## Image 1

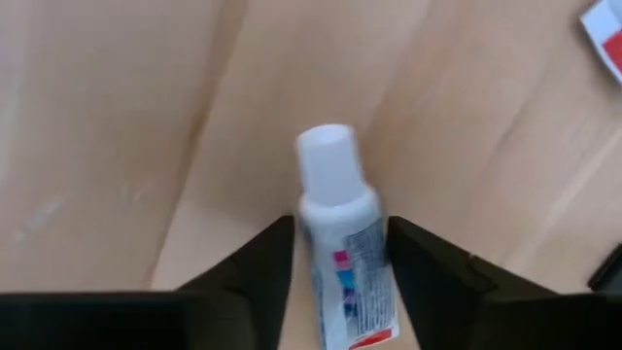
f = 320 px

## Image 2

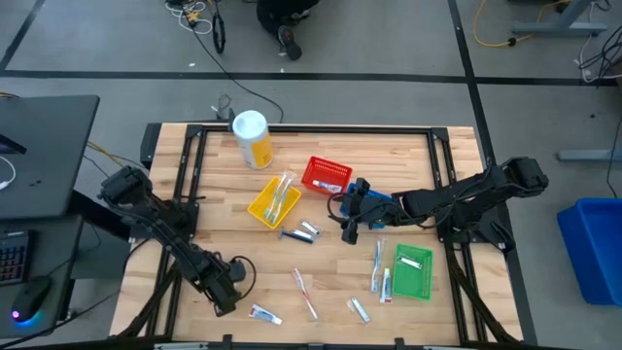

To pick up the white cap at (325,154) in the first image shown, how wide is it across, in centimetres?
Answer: Something like 1.7 centimetres.
